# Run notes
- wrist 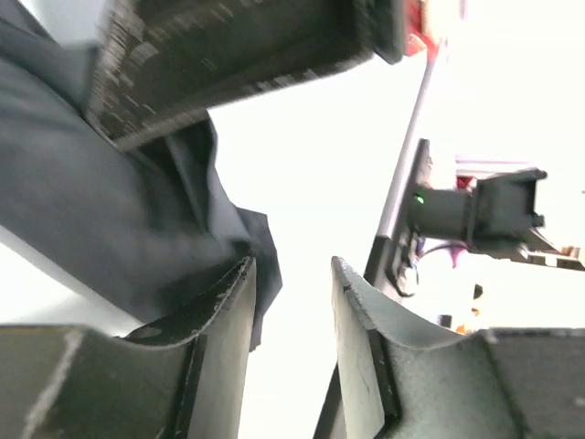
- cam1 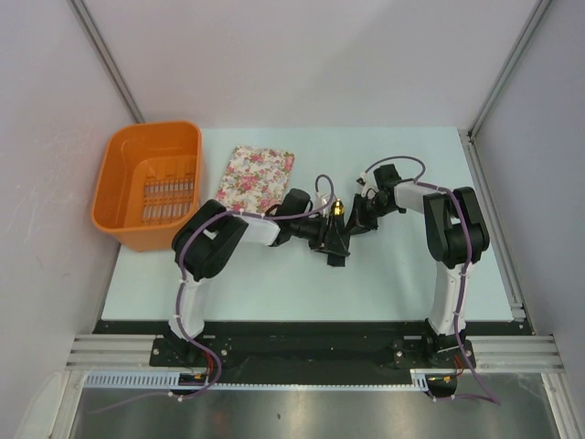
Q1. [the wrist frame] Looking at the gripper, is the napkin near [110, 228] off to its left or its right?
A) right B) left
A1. B

